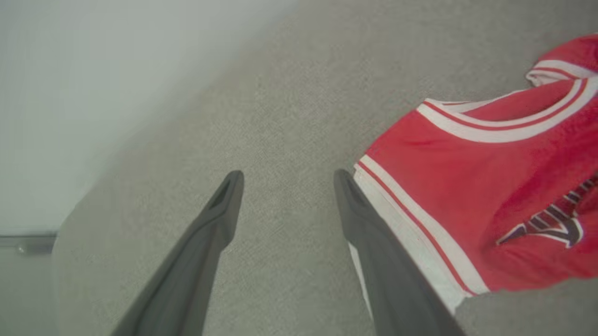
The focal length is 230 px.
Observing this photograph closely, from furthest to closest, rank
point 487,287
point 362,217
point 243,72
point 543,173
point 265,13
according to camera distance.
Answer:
point 265,13, point 243,72, point 543,173, point 487,287, point 362,217

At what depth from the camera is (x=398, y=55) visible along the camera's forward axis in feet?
0.84

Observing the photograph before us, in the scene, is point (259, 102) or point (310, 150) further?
point (259, 102)

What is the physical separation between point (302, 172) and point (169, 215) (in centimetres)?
17.2

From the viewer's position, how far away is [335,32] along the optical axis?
29.9cm

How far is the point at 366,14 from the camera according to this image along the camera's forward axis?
11.55 inches

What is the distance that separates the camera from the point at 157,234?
0.27 metres

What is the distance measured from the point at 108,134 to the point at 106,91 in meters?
0.11

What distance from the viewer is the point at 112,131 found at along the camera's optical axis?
476mm

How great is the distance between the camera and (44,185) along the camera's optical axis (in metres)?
0.47

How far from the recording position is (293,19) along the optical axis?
0.33 m

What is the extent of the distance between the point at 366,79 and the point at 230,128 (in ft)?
0.58

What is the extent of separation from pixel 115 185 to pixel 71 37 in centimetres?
23.4

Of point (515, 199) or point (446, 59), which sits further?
point (446, 59)

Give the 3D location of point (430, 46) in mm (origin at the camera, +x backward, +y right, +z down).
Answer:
(-250, 147, -125)

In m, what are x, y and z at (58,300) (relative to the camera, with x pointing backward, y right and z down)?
(-0.301, -0.339, 0.201)

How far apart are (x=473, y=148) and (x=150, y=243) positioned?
14.04 inches

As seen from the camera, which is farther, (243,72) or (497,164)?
(243,72)

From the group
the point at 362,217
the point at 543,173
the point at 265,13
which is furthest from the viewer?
the point at 265,13

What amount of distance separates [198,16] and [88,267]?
17.01 inches

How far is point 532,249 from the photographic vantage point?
15.9cm

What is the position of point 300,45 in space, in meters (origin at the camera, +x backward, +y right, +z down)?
(-0.311, 0.004, -0.156)

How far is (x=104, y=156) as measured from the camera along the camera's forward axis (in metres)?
0.51
